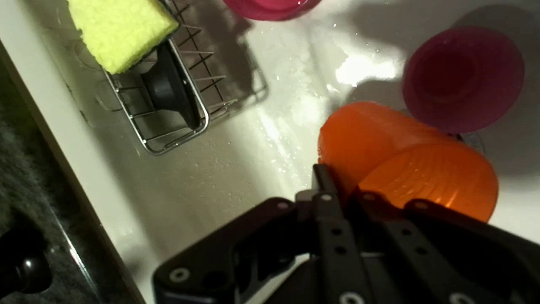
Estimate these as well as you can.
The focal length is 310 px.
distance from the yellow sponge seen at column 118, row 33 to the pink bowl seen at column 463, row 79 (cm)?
The pink bowl seen at column 463, row 79 lies at a distance from the yellow sponge seen at column 118, row 33 of about 29.3 cm.
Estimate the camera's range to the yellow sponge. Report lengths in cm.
From the viewpoint of this photo, the yellow sponge is 21.3 cm away.
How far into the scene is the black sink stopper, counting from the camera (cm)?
The black sink stopper appears at a camera distance of 24.2 cm.
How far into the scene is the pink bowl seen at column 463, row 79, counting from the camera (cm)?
The depth of the pink bowl seen at column 463, row 79 is 28.7 cm.
